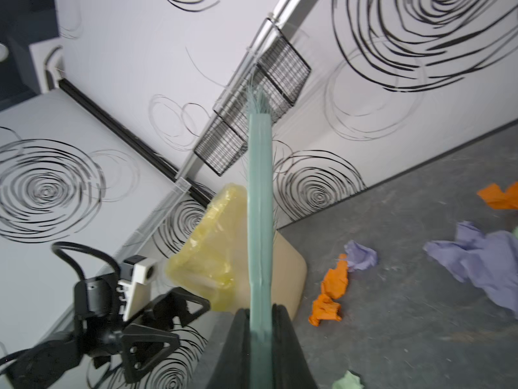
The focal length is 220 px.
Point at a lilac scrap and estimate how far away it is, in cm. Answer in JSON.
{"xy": [490, 260], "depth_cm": 26.0}
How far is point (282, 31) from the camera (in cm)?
45.9
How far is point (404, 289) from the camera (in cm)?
33.9
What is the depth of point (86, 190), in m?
0.741
